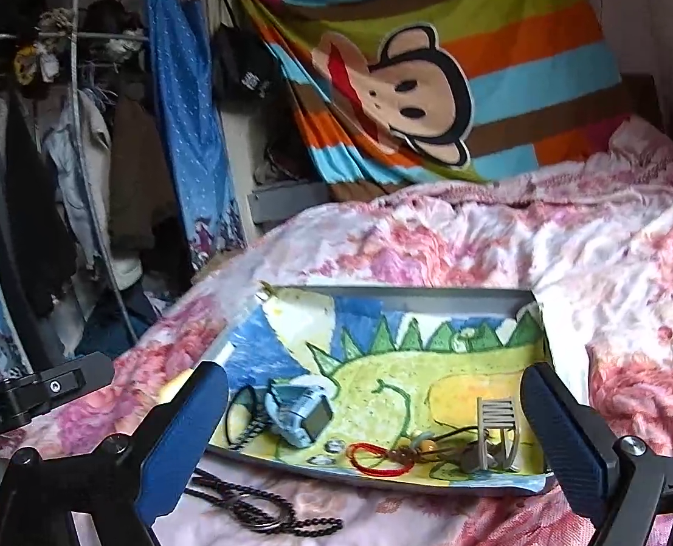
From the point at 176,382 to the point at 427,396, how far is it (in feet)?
0.820

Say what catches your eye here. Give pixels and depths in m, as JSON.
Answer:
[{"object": "dinosaur drawing", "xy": [399, 381], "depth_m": 0.359}, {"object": "bed", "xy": [672, 290], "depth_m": 0.372}, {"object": "tray", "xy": [411, 299], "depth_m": 0.447}]

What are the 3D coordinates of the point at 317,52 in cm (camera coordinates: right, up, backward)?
(-10.5, 97.7, -145.6)

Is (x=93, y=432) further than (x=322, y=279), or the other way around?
(x=322, y=279)

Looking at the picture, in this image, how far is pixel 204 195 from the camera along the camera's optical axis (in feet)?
3.928

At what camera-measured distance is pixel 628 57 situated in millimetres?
1110

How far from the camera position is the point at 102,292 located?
1.269 metres

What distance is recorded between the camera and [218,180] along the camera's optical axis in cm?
125.5

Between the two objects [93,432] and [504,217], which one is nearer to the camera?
[93,432]

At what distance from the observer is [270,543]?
0.226 m

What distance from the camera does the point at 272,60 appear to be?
1.306m

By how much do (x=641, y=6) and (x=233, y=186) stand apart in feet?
7.036

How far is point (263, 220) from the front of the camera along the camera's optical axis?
1.588 m

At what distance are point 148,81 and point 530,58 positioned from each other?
60.52 inches

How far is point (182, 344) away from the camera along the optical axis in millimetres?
512

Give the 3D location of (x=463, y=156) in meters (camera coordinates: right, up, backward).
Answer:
(0.529, 0.492, -1.454)

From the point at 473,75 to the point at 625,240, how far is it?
3.609 feet

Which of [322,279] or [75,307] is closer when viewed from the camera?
[322,279]
